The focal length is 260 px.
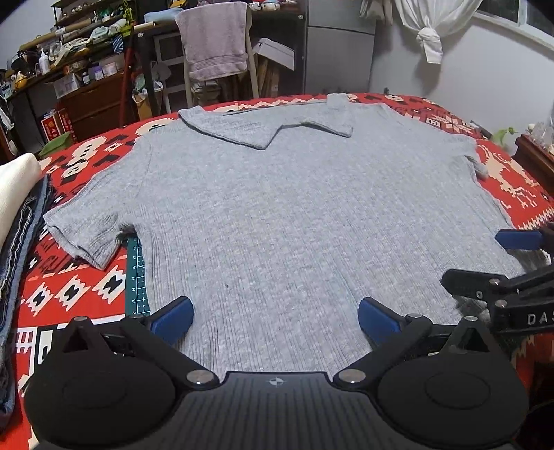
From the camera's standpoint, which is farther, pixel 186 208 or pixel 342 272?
pixel 186 208

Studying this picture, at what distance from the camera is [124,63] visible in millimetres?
1048

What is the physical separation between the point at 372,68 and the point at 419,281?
1924mm

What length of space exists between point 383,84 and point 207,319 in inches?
75.26

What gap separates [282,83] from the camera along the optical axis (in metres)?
1.514

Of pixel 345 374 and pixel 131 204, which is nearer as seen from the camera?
pixel 345 374

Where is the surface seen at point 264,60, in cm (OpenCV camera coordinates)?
(-7.8, -107.6, 125.7)

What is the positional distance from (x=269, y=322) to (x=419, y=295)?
105mm

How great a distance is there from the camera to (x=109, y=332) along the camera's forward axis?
3.15 inches

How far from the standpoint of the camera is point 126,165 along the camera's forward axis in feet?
0.886

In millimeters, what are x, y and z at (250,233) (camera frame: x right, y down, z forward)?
(-21, -6, 196)

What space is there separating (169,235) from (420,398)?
195 millimetres

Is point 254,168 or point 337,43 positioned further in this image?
point 337,43

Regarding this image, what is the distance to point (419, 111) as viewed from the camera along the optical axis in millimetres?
427

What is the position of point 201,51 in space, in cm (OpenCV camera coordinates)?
(-32.1, -79.8, 83.2)

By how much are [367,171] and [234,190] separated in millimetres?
140

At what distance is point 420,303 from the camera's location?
0.506 ft

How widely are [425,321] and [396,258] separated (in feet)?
0.316

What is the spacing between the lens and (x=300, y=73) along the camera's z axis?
135.5cm

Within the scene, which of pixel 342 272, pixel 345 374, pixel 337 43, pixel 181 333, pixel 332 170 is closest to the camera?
pixel 345 374

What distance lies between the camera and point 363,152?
11.14 inches

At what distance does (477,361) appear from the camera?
0.178 feet

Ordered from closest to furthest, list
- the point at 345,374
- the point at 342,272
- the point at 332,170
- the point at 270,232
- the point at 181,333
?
1. the point at 345,374
2. the point at 181,333
3. the point at 342,272
4. the point at 270,232
5. the point at 332,170
